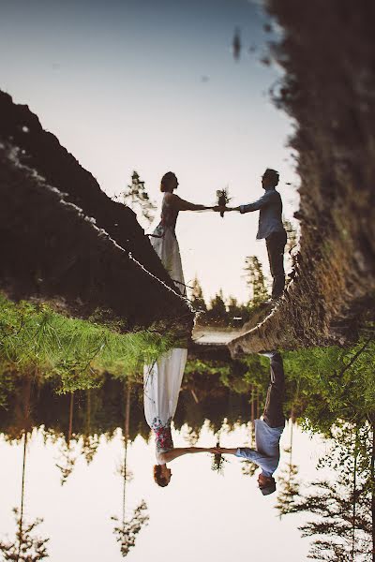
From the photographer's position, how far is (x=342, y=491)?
33.4ft

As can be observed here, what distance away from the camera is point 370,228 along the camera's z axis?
1371 millimetres

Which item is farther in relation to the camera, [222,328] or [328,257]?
[222,328]

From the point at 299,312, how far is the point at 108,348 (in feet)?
9.36

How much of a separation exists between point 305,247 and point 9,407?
1390cm

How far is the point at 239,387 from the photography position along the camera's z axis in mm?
12797

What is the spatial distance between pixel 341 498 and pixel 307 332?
826 centimetres

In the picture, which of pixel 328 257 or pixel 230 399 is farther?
pixel 230 399

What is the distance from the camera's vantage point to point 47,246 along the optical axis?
2062mm

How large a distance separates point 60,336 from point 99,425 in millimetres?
10090

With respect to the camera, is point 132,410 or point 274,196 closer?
point 274,196

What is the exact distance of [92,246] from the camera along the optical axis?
259cm

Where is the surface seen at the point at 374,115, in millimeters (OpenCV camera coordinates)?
(464, -410, 1014)

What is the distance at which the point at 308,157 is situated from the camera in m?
1.66

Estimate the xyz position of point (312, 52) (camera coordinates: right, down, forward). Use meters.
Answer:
(0.33, -0.60, 1.08)

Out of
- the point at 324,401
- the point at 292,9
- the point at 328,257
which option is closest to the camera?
the point at 292,9

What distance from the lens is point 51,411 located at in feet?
45.9

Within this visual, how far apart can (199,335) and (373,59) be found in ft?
37.0

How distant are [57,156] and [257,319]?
5.15 metres

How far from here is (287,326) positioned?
15.2 feet

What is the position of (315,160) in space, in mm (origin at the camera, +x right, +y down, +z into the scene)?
(498, -468, 1589)

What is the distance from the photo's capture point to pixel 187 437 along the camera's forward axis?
13.1 metres

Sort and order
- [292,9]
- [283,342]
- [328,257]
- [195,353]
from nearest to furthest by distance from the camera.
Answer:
[292,9], [328,257], [283,342], [195,353]
